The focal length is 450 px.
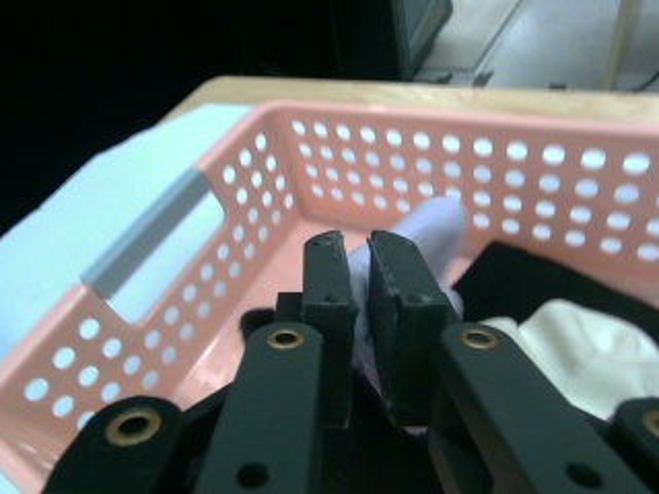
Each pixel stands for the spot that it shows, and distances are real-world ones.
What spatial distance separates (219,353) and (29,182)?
1.076m

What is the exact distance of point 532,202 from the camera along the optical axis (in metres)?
0.213

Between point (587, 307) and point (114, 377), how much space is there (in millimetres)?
217

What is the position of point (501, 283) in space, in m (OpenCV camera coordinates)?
(0.083, 0.017, 0.217)

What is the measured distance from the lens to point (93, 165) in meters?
0.439

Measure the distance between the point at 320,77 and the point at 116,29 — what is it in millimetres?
595

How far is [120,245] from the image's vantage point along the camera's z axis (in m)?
0.203

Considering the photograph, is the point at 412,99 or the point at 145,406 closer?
the point at 145,406

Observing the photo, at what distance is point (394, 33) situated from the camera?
138.0 cm

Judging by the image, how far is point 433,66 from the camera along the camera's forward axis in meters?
1.718

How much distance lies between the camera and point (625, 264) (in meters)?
0.212

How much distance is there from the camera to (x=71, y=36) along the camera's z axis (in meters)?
1.061

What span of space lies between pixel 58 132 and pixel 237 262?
3.521 ft

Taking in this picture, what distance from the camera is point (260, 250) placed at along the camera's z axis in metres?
0.273

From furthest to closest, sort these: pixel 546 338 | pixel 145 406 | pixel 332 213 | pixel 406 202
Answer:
pixel 332 213 → pixel 406 202 → pixel 546 338 → pixel 145 406

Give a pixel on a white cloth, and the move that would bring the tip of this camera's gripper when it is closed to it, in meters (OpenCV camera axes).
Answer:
(594, 350), offset (0.097, 0.034, 0.063)

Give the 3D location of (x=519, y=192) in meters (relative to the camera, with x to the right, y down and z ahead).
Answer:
(0.090, -0.026, 0.213)

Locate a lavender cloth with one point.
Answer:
[435, 219]

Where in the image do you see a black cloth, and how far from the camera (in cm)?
[546,278], 21.4 cm

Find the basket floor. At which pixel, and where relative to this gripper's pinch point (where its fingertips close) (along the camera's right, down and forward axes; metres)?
(279, 268), offset (-0.038, 0.007, 0.166)

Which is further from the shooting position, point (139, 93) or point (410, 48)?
point (410, 48)
